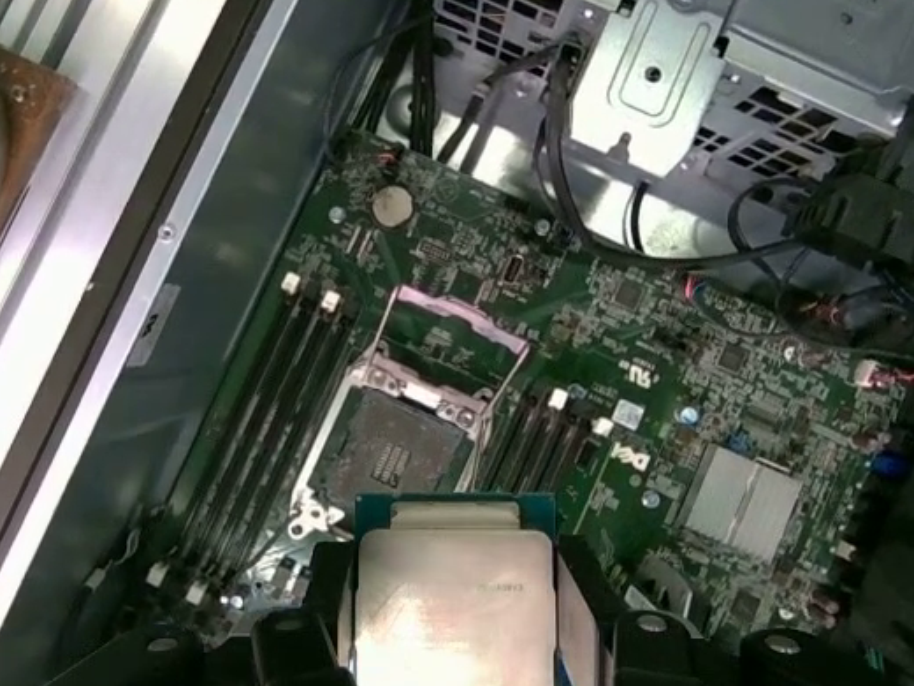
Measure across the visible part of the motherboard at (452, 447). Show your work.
True size ~ 30.6 cm
Edge pixels: (236, 353), (834, 613)
Size in pixels = sqrt((834 - 236)**2 + (613 - 353)**2) = 652 px
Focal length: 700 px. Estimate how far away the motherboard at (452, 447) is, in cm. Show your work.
Depth = focal length * true size / size in pixels = 700 * 30.6 / 652 = 32.9 cm
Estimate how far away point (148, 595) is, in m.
0.33
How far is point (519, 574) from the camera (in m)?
0.15
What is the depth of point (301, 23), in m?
0.21
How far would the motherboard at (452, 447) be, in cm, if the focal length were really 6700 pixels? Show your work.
Depth = focal length * true size / size in pixels = 6700 * 30.6 / 652 = 314.4 cm
